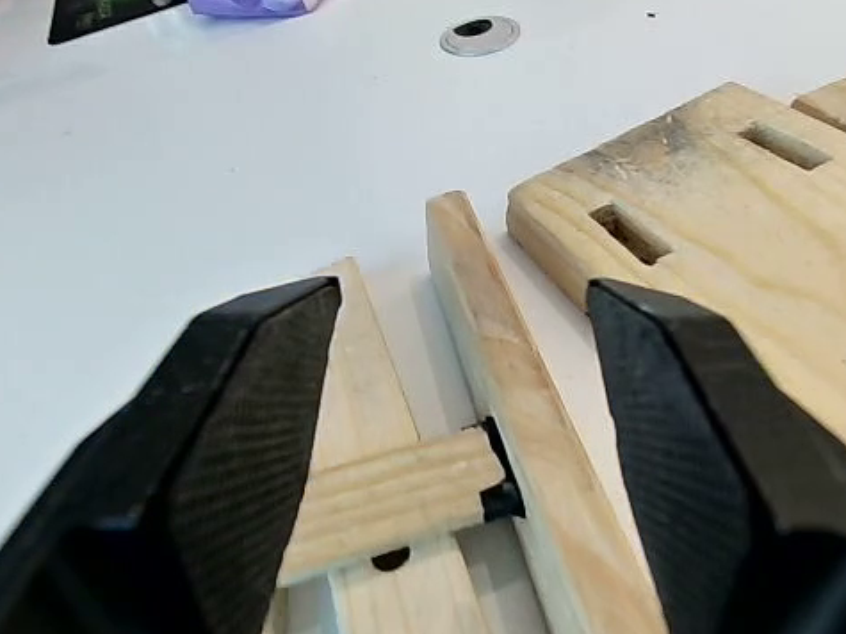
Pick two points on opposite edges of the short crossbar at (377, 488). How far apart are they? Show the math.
Real size: about 2.7 cm
Edges: (367, 455), (397, 549)
Apparent size = sqrt((397 - 367)^2 + (549 - 455)^2) = 99 px
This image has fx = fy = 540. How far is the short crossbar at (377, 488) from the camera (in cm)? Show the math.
Distance from the camera = focal length * real size / apparent size = 540 * 2.7 / 99 = 14.7 cm
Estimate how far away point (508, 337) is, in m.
0.170
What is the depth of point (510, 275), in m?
0.235
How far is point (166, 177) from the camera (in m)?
0.330
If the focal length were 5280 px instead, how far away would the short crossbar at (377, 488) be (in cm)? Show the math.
Distance from the camera = focal length * real size / apparent size = 5280 * 2.7 / 99 = 144.0 cm
